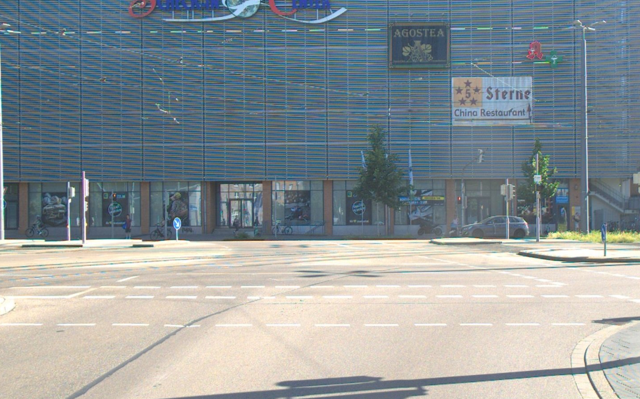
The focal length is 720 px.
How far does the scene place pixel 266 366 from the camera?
7366mm

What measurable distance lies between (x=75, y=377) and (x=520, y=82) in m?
59.2

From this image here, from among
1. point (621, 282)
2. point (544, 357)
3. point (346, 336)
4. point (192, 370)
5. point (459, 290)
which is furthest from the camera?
point (621, 282)

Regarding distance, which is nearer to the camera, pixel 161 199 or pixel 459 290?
pixel 459 290

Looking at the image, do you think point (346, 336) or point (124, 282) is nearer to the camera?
point (346, 336)

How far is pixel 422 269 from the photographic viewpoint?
746 inches

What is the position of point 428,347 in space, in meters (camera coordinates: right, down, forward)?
(1.28, 1.67, 8.37)

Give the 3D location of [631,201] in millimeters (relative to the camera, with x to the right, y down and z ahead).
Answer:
(28098, 185, 63503)

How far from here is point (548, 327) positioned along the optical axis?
32.5ft

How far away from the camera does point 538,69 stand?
61603 millimetres

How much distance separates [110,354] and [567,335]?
223 inches

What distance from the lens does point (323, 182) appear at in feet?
208

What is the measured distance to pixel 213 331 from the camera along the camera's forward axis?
369 inches

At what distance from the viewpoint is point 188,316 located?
1075cm

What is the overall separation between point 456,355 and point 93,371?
379 cm

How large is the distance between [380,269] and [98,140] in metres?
50.5

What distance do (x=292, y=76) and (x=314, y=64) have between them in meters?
2.18

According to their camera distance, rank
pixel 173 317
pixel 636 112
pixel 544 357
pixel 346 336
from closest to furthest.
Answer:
pixel 544 357 < pixel 346 336 < pixel 173 317 < pixel 636 112

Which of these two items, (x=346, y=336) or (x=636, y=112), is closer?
(x=346, y=336)

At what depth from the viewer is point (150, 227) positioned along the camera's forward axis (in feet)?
212

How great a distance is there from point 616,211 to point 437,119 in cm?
1795

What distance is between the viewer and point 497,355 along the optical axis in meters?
7.88

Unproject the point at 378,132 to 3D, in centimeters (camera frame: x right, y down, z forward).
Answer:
(444, -483, 5423)
